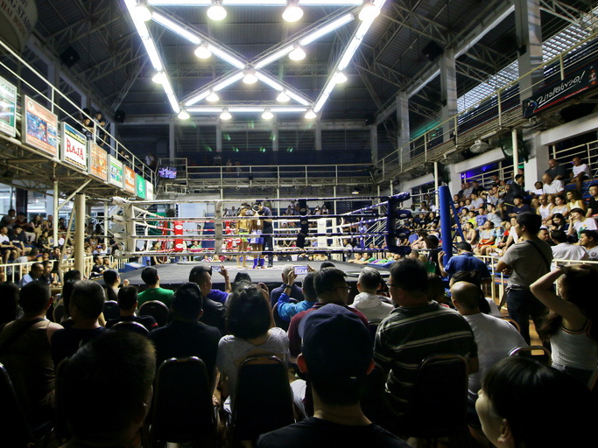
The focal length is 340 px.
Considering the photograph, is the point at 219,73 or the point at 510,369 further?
the point at 219,73

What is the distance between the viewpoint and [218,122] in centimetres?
2085

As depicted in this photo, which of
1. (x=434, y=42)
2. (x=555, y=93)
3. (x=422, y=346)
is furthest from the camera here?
(x=434, y=42)

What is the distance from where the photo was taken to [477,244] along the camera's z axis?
9364 millimetres

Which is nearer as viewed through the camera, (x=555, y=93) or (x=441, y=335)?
(x=441, y=335)

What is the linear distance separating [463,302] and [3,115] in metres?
7.72

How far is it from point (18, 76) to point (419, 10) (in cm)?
1348

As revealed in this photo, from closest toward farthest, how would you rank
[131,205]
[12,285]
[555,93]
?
[12,285]
[131,205]
[555,93]

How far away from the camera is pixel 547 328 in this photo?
2.07 meters

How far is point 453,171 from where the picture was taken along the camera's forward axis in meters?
13.8

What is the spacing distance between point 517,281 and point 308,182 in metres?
16.0

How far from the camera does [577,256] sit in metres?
5.25

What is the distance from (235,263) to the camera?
362 inches

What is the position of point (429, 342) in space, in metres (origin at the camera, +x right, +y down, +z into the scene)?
(0.72, 0.66, 1.87)

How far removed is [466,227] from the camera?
10.6m

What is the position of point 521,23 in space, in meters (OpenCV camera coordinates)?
(6.89, -6.22, 10.46)

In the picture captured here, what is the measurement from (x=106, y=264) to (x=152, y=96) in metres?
13.6

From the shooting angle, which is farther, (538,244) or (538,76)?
(538,76)

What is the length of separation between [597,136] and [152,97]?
66.7ft

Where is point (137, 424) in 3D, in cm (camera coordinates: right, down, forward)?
(-44, 55, 92)

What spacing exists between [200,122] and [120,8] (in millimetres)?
8598

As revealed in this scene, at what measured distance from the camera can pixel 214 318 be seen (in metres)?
3.24

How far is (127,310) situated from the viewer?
2.59 m
